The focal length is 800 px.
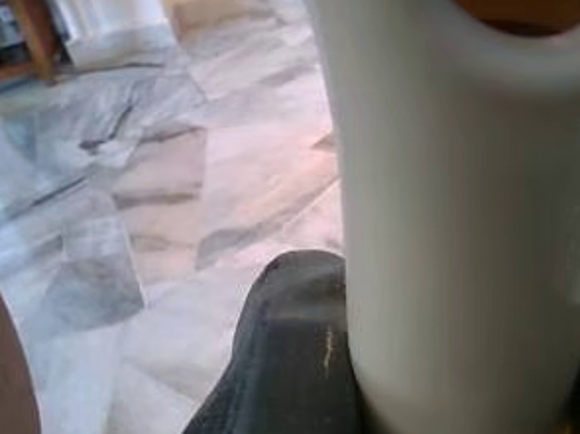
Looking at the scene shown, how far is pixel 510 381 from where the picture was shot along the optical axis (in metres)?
0.062

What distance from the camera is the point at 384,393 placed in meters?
0.066

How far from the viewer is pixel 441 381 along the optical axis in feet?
0.206

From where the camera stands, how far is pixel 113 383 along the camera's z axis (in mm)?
1333

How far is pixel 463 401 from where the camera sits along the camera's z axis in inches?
2.49

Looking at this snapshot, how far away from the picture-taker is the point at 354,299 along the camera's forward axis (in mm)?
65

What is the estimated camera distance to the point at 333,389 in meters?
0.063
